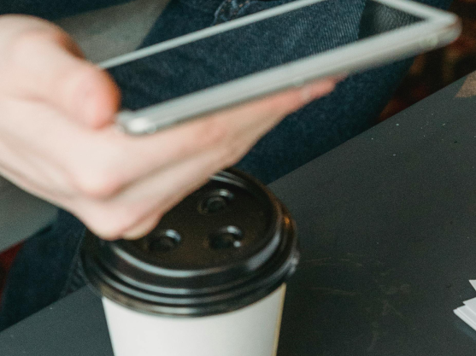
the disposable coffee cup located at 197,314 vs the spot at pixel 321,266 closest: disposable coffee cup located at 197,314
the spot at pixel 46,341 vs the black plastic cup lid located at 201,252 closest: black plastic cup lid located at 201,252
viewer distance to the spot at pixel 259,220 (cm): 57.2
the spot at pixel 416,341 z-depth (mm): 684
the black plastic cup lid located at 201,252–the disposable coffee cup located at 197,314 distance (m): 0.029
